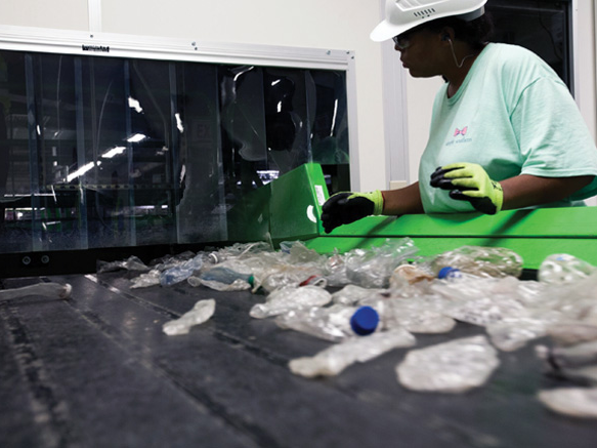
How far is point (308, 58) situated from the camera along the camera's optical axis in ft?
7.60

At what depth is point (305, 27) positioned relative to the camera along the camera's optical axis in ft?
7.89

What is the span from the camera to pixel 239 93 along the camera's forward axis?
220 centimetres

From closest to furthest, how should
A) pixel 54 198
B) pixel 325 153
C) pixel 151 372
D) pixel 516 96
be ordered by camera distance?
pixel 151 372, pixel 516 96, pixel 54 198, pixel 325 153

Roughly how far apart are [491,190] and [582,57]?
2.50m

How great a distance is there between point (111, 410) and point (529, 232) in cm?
102

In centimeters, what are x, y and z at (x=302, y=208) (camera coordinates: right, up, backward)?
(2, 6, -190)

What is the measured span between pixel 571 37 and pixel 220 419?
138 inches

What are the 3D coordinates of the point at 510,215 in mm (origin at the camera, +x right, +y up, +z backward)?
(566, 22, -1216)

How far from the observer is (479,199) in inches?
46.1

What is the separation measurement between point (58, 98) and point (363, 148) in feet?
4.82

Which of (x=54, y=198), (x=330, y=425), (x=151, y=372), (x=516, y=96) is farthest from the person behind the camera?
(x=54, y=198)

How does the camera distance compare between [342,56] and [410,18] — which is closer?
[410,18]

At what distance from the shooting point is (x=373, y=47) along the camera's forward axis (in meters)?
2.50

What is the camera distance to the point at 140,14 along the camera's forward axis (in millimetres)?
2170

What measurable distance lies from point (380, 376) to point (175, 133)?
5.92 ft

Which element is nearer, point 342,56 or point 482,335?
point 482,335

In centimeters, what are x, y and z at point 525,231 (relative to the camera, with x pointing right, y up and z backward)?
(57, -2, -114)

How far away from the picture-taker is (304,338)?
697 millimetres

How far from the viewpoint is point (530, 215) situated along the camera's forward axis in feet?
3.81

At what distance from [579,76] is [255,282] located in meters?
2.90

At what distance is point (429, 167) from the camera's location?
5.39 ft
